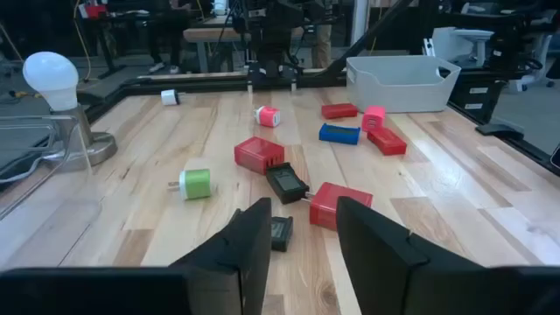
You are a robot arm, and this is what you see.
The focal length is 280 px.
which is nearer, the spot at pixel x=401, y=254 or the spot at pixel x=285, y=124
The nearer one is the spot at pixel x=401, y=254.
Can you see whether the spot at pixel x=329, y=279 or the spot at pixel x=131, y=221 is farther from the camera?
The spot at pixel x=131, y=221 sits farther back.
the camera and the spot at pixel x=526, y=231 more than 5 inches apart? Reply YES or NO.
YES
